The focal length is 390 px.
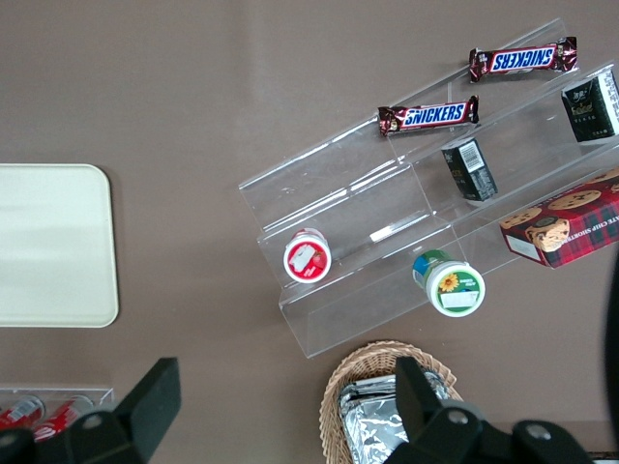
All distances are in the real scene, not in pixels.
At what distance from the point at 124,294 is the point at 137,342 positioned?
3.25 inches

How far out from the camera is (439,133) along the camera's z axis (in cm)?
54.8

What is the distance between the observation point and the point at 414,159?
55.8 centimetres

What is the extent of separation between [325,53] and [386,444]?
549mm

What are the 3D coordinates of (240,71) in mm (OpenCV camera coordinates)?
(-107, -225, 547)

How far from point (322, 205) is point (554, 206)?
29.1 cm

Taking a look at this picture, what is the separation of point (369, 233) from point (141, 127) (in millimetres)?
369

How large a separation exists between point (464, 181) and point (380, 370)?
1.074ft

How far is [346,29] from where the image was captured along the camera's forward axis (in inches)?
21.07

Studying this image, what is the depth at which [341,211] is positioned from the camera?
57.3 centimetres

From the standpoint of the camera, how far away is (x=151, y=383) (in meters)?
0.120

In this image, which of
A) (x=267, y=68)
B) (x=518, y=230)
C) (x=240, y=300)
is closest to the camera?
(x=518, y=230)

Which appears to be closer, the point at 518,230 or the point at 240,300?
the point at 518,230

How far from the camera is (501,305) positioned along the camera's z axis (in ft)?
1.955

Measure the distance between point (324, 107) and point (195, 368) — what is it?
45.7cm

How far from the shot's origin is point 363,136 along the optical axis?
55.3cm

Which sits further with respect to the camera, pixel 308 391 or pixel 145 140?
pixel 308 391

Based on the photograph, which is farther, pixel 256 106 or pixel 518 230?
pixel 256 106

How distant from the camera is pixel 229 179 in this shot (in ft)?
1.871

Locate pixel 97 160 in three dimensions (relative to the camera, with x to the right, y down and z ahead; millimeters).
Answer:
(-323, -101, 571)

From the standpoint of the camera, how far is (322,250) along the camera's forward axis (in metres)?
0.411

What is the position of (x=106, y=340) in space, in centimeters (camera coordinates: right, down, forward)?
(-33.5, 17.9, 62.0)

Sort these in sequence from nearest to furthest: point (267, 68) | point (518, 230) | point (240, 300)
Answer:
1. point (518, 230)
2. point (267, 68)
3. point (240, 300)
